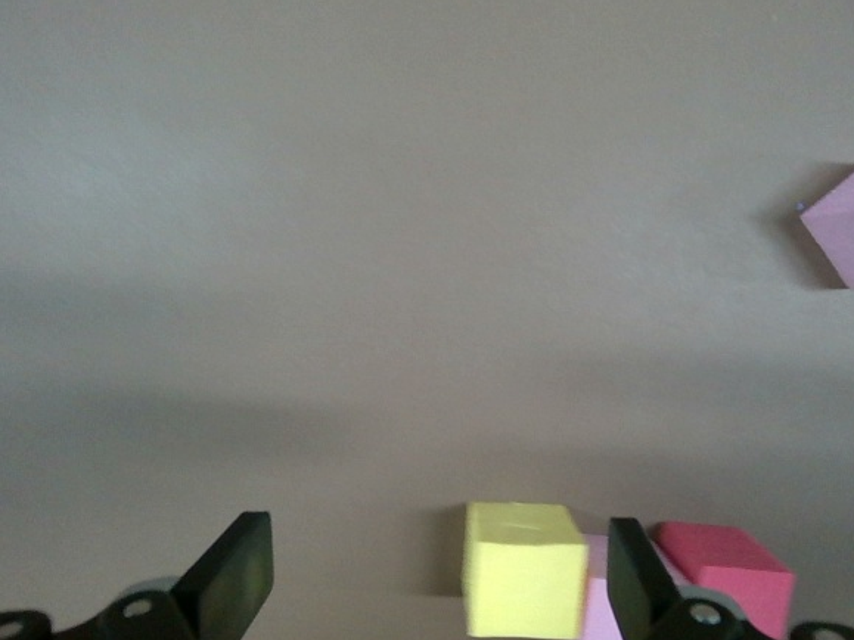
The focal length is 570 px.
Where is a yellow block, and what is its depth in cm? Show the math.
Position in the image: (519, 567)
Opposite edges: (522, 638), (528, 502)
Span in the image = sqrt((528 - 522)^2 + (638 - 502)^2) = 136 px
Actual span ≈ 8.1 cm
Depth = focal length * actual span / span in the image = 570 * 8.1 / 136 = 33.9 cm
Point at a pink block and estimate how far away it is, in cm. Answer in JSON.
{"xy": [596, 634], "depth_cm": 33.8}
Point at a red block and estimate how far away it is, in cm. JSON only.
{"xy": [727, 572], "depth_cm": 34.0}
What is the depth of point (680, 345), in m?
0.386
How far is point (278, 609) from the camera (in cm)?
38.0
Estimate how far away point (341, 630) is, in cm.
38.5
